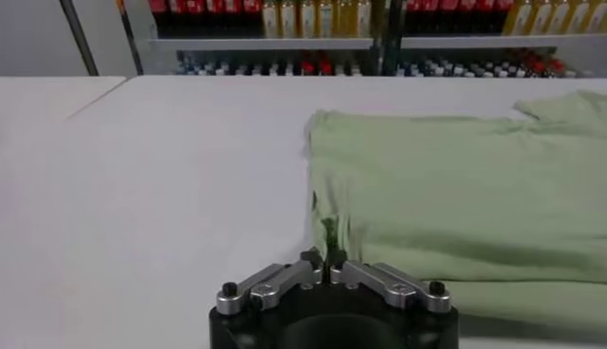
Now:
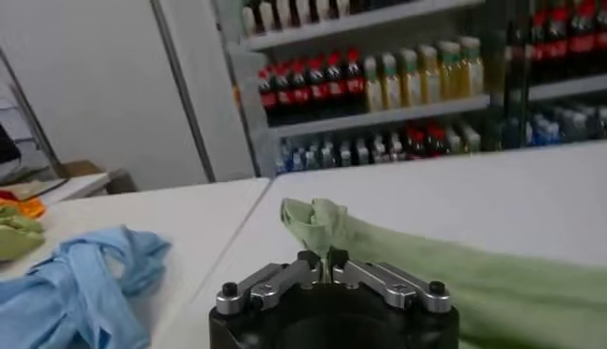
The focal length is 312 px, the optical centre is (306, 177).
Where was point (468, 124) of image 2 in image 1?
[356, 65]
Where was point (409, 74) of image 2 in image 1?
[304, 2]
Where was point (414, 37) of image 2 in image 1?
out of view
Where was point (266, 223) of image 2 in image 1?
[106, 111]
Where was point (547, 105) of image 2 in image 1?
[422, 58]
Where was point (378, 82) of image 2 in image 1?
[275, 4]
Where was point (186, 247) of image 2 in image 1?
[13, 126]
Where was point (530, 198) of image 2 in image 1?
[330, 108]
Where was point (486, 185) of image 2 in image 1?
[306, 97]
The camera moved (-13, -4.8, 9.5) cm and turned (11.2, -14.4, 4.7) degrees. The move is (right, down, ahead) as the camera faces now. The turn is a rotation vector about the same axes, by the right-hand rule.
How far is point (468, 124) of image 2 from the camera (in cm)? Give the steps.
Same point in image 1: (356, 65)
Lens distortion: small
Corrected for the turn = (356, 65) rotated by (-11.2, 14.4, -4.7) degrees = (429, 118)
Disparity in x = 429 − 468 = -39 px
Pixels from centre = 429 − 306 = 123 px
Depth = (focal length × move right − pixels from centre × move ahead) ÷ disparity = (312 × (-13) − 123 × 9.5) ÷ (-39) = (-4056 − 1168.5) ÷ (-39) = -5224.5 ÷ (-39) = 134.0 cm
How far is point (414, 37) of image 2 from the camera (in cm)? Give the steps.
Same point in image 1: out of view, so can't triangulate
Depth by eye ≈ 136.3 cm
